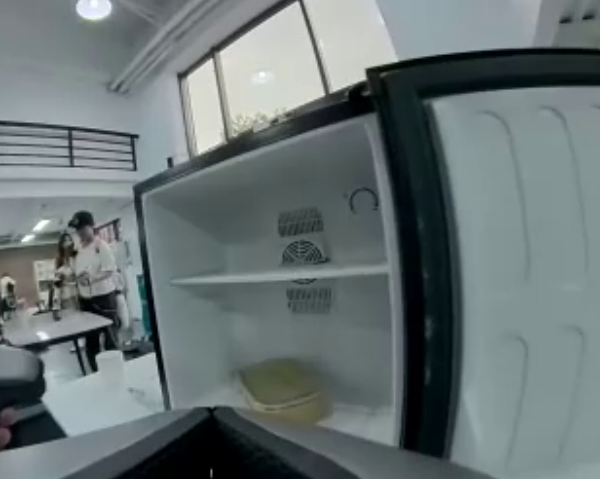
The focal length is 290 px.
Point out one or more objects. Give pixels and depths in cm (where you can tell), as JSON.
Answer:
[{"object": "door", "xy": [579, 283]}, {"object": "fridge", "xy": [297, 232], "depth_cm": 54.7}, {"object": "container", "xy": [285, 390], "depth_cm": 43.5}]

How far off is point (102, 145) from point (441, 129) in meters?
5.63

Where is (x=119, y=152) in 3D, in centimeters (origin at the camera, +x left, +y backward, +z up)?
(315.2, -457.6, 166.6)

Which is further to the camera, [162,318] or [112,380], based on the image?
[112,380]

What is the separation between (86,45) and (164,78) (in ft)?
4.90

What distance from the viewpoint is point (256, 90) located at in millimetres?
3873

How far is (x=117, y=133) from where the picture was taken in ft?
14.86

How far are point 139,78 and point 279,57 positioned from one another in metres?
2.72

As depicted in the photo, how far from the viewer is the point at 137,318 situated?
4.12 m

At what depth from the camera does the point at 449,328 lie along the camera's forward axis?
22.3 cm

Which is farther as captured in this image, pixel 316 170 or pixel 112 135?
pixel 112 135

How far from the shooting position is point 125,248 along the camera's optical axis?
4.78m

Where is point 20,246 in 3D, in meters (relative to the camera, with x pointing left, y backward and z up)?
(4.740, -3.598, -0.014)

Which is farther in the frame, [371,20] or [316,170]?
[371,20]

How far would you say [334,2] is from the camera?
3.17 metres

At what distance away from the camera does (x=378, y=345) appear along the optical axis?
19.28 inches

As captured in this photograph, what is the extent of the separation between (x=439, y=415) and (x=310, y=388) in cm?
25.0

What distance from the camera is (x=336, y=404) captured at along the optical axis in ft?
1.58
